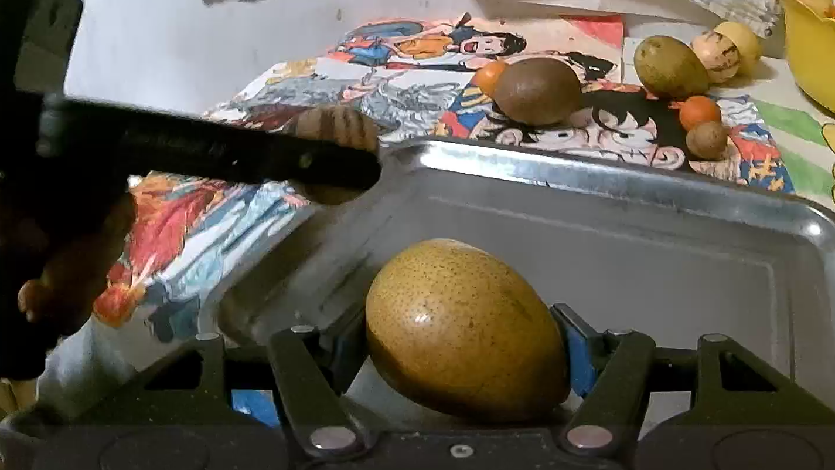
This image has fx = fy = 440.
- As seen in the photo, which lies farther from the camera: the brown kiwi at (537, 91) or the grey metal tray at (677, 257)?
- The brown kiwi.
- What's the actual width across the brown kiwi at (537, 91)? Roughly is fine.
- 7 centimetres.
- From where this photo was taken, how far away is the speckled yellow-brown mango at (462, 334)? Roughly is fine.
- 10 centimetres.
